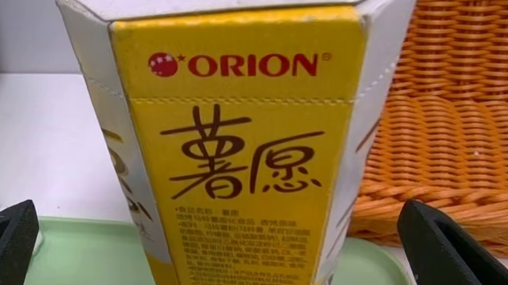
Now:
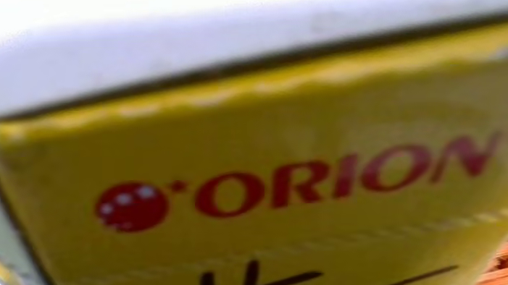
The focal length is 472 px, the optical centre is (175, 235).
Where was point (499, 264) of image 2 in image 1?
[452, 204]
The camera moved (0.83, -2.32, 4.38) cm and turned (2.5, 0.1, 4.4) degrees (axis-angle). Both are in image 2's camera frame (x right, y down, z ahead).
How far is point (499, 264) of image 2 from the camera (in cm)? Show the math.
Same point in image 1: (452, 204)
Lens distortion: small
Corrected for the turn = (452, 204) rotated by (-2.5, -0.1, -4.4) degrees = (448, 204)
Disparity in y = 204 - 264 = -60 px
Pixels from centre = 204 - 235 = -31 px
Depth = (focal length * move down - pixels from centre * move ahead) / disparity = (472 * (-2.32) - (-31) * 4.38) / (-60) = (-1095.04 - (-135.78)) / (-60) = -959.26 / (-60) = 16.0 cm
